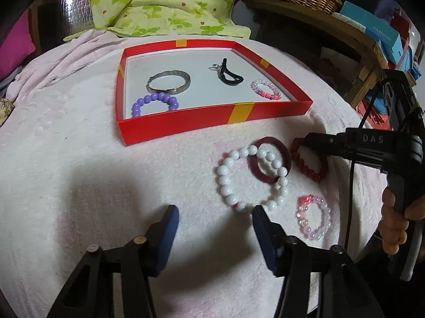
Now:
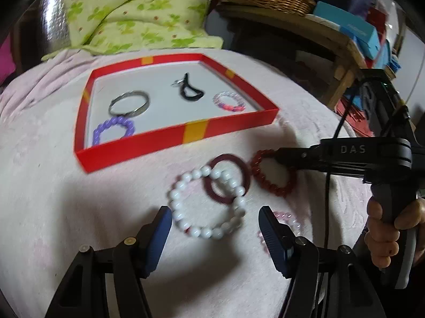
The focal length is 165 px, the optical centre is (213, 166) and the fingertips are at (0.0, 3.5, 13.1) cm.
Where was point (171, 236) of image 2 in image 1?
[218, 211]
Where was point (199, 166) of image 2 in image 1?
[245, 145]
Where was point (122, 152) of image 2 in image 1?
[166, 126]
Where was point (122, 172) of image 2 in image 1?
[165, 146]
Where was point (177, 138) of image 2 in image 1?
[224, 117]
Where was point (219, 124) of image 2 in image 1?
[262, 109]
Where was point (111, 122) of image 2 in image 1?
[151, 97]
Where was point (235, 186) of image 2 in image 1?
[279, 166]
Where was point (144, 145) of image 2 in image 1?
[190, 121]
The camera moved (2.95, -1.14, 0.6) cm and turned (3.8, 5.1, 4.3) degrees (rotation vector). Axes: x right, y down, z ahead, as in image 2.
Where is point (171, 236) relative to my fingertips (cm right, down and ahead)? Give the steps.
Same point in image 1: (218, 211)
Lens distortion: too large to triangulate
Estimated depth ≈ 12.0 cm
Right of the camera ≈ -3.4 cm
Down from the camera ≈ 5.5 cm
Offset = (right, down, depth) − fingertips = (-3.4, 5.5, 12.0) − (0.0, 3.5, 13.1) = (-3.4, 2.0, -1.1) cm
Between the fingers? maybe
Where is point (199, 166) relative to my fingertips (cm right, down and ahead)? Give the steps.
Same point in image 1: (245, 145)
Lens distortion: small
Corrected for the turn = (245, 145) rotated by (-3.8, -5.1, -4.3) degrees = (229, 154)
Shift in x = 229 − 199 = 30 px
Pixels from centre = 229 − 213 = 16 px
Depth = (focal length × move right − pixels from centre × move ahead) / shift = (165 × 2.95 − 16 × 0.6) / 30 = (486.75 − 9.6) / 30 = 477.15 / 30 = 15.9 cm
Right of the camera = (x − centre x) × depth / focal length = (199 − 213) × 15.9 / 165 = -1.3 cm
Down from the camera = (y − centre y) × depth / focal length = (166 − 166) × 15.9 / 165 = 0.0 cm
Offset = (right, down, depth) − fingertips = (-1.3, 0.0, 15.9) − (0.0, 3.5, 13.1) = (-1.3, -3.5, 2.8) cm
Between the fingers? no
